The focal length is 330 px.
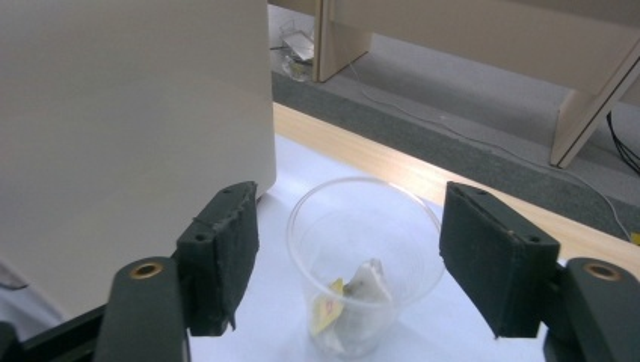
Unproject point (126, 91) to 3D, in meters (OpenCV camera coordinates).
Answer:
(-0.078, -0.037, 0.132)

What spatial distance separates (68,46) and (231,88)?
0.082 meters

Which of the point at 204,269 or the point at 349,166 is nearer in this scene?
the point at 204,269

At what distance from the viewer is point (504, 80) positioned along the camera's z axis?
1.939 meters

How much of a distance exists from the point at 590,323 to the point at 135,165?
165 mm

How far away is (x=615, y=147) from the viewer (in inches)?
60.40

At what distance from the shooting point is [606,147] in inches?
60.24

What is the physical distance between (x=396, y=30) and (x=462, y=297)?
1417 millimetres

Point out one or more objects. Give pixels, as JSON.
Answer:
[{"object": "clear plastic cup", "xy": [363, 249]}]

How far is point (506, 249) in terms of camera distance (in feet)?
0.231

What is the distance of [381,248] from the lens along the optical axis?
0.625 feet

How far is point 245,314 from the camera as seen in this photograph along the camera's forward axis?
0.693 feet

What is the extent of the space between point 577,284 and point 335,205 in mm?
122

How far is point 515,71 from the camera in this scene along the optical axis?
1.275 m

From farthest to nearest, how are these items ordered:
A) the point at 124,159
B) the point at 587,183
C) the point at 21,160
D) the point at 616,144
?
the point at 616,144
the point at 587,183
the point at 124,159
the point at 21,160

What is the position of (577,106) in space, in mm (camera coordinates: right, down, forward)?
(1122, -328, 1408)

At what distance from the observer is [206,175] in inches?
7.69

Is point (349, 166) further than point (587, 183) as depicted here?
No
